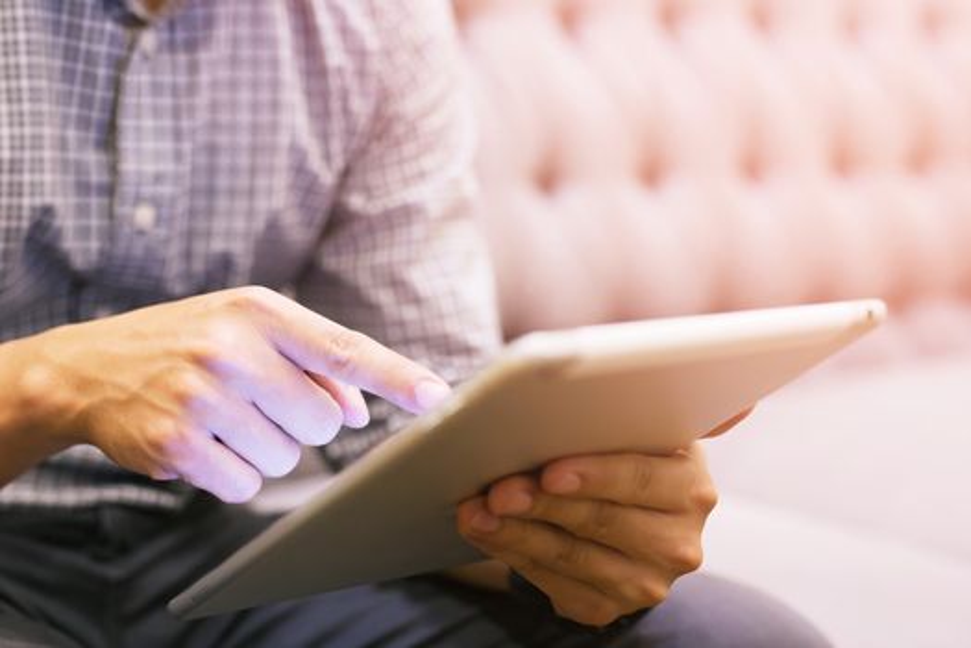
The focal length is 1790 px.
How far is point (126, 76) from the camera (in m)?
0.82
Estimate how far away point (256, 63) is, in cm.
86.8
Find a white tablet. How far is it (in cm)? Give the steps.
Pixel: (524, 434)
Endpoints: (169, 606), (873, 300)
Apparent size = sqrt((873 - 169)^2 + (606 - 300)^2) = 768 px
True size ≈ 26.0 cm
Depth = focal length * true size / apparent size = 1790 * 26.0 / 768 = 60.6 cm
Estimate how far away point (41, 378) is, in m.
0.70
